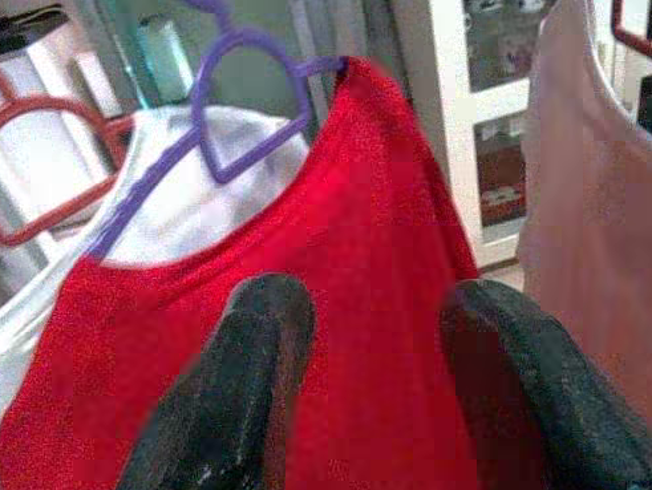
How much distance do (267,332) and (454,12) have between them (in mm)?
906

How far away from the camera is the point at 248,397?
0.064 m

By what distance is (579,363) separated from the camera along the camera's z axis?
68 millimetres

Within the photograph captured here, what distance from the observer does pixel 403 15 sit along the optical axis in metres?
0.958

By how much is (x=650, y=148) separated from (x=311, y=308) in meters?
0.253

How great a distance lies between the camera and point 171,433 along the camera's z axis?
0.062 m

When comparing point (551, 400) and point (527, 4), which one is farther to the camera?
point (527, 4)

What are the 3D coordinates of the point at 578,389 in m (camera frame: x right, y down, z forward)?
(0.030, 0.018, 0.064)

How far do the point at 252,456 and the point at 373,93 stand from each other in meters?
0.302

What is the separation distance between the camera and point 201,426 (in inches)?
2.41

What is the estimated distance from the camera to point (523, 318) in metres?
0.077

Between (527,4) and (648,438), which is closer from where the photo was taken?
(648,438)

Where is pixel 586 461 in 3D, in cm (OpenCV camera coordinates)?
(2.9, 2.4, 5.8)

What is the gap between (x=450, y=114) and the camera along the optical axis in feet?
3.062

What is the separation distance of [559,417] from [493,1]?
3.381 ft

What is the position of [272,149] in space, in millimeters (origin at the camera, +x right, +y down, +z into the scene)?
(-32, -56, 320)

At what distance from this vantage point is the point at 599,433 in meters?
0.059

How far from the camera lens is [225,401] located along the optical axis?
0.064 m

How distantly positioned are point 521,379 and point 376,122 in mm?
284

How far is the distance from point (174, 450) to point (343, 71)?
11.72 inches
